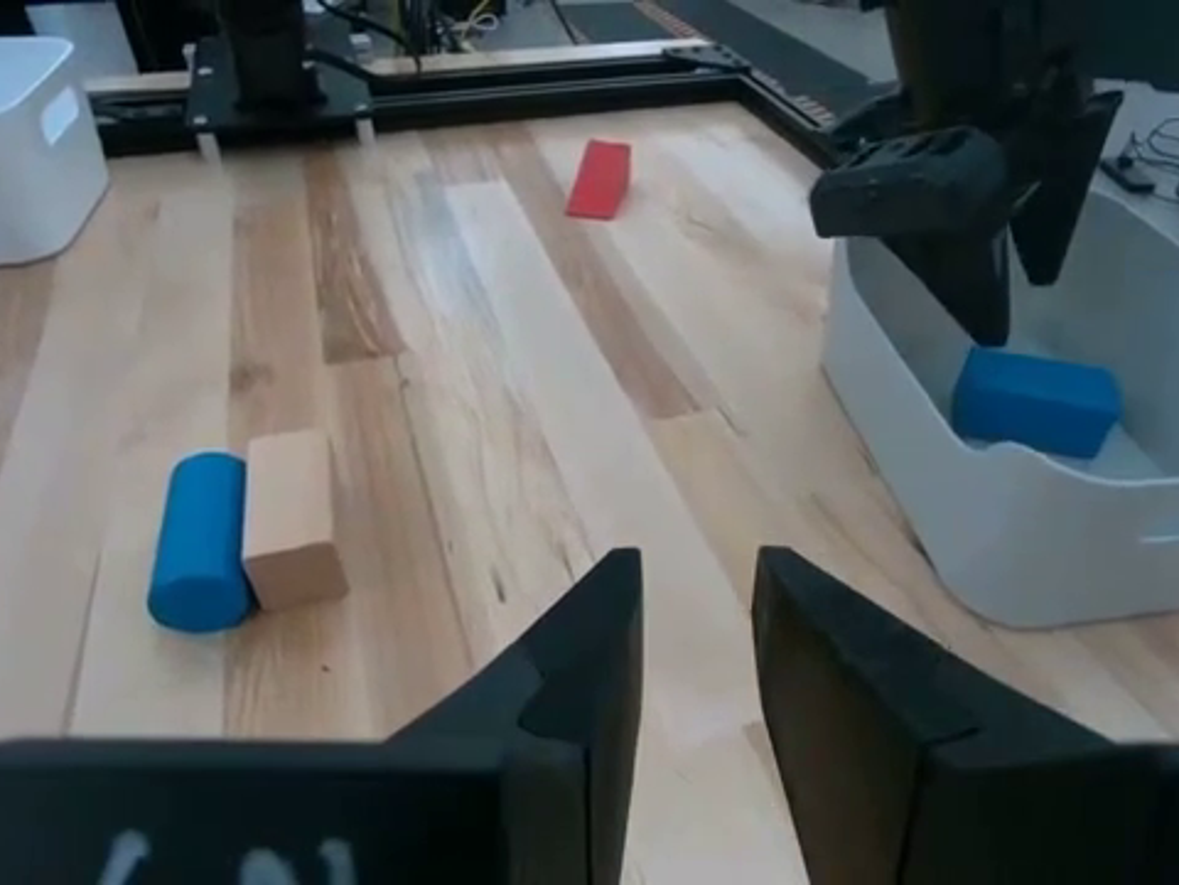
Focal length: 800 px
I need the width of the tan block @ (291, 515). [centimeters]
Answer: 3.1
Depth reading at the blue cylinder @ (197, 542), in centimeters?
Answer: 26.4
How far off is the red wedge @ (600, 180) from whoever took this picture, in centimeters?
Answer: 52.0
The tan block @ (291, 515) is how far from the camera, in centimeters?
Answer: 27.3
